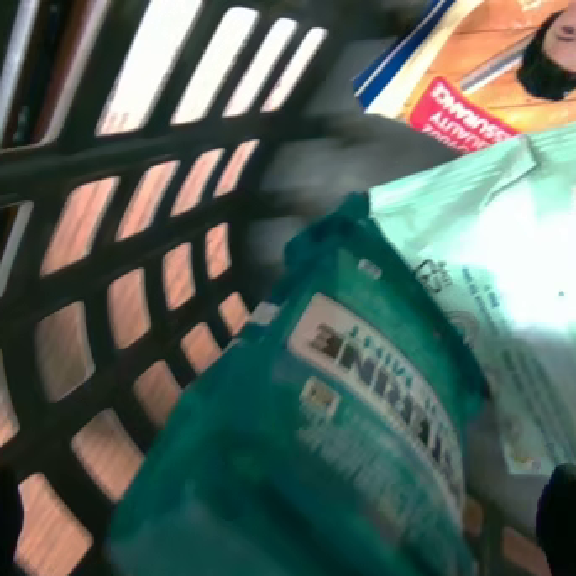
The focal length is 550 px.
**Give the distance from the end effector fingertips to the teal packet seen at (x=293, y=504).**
approximately 1.0 inches

